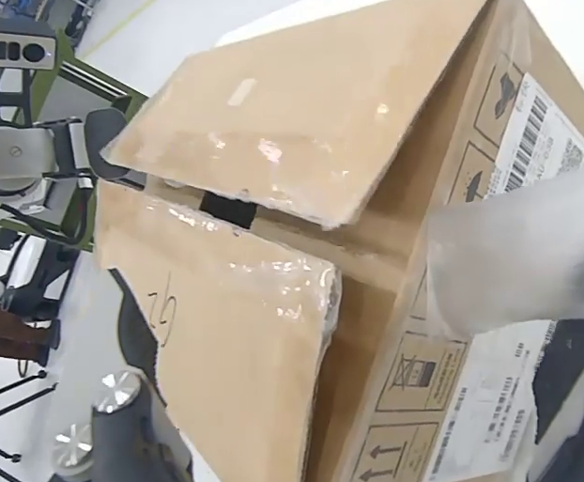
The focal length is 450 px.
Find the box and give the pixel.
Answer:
[313,139]

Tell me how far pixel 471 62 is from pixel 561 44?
21.0 cm

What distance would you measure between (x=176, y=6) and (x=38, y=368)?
109.95 inches

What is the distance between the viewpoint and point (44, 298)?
3.113 metres

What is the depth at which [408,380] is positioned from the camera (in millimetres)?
168

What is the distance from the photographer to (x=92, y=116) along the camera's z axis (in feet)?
1.330

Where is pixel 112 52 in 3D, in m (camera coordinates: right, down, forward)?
(-1.765, -1.843, 4.685)

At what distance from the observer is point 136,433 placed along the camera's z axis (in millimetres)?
78

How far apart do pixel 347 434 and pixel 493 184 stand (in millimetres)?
112

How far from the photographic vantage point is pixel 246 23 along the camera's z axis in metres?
2.570

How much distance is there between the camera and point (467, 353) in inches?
7.29

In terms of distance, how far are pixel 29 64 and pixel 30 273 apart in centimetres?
300.4

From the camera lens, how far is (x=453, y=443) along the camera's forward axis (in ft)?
0.645

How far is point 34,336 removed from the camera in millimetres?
3009

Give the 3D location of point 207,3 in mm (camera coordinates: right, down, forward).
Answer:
(-586, -1616, 3163)
